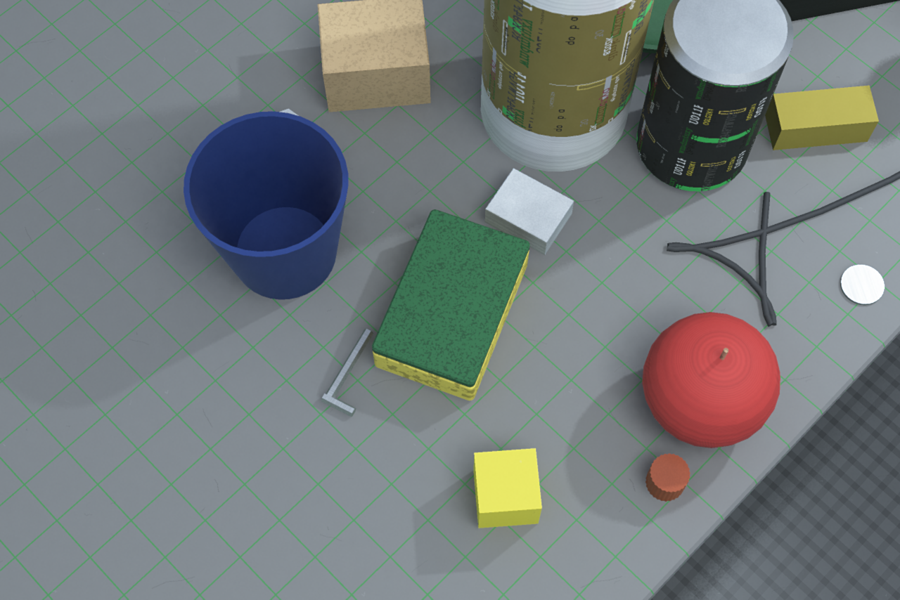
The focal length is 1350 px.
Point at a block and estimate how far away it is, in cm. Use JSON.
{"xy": [529, 211], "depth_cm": 76.2}
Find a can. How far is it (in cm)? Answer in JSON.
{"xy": [711, 88], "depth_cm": 68.4}
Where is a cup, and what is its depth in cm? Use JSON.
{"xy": [270, 200], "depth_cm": 77.2}
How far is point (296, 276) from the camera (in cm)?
72.2
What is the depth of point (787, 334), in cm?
75.1
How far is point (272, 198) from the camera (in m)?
0.771
